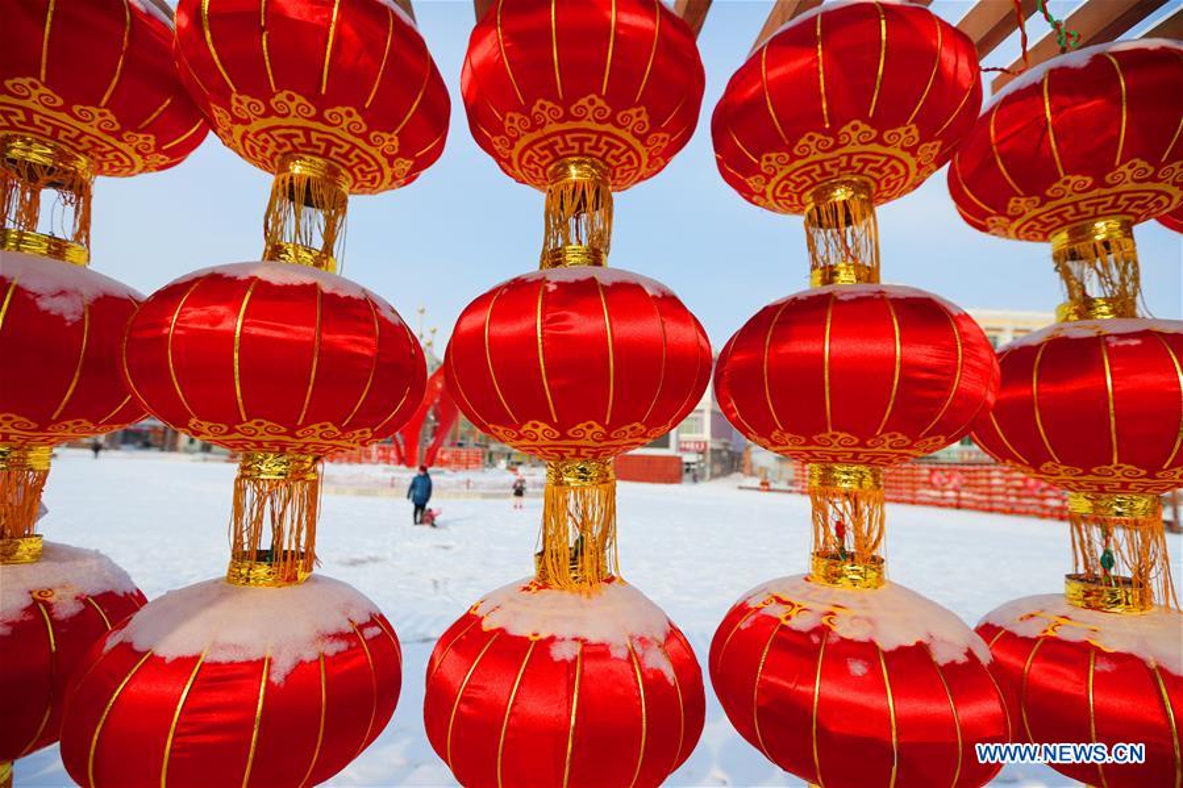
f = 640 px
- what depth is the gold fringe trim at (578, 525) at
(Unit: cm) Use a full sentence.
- The estimated depth of the gold fringe trim at (578, 525) from the camera is 85.9 centimetres.
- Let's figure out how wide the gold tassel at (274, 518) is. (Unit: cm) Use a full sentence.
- The physical width of the gold tassel at (274, 518) comes out to 10.8 centimetres.
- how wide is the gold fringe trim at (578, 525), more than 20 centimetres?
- no
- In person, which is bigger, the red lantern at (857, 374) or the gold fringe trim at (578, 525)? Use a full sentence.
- Taking the red lantern at (857, 374) and the gold fringe trim at (578, 525) at their real sizes, the bigger is the red lantern.
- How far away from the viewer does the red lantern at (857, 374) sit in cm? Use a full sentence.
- In camera coordinates, the red lantern at (857, 374) has a depth of 77.1 centimetres.
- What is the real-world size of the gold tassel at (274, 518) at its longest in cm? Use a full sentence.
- The actual length of the gold tassel at (274, 518) is close to 17.1 centimetres.
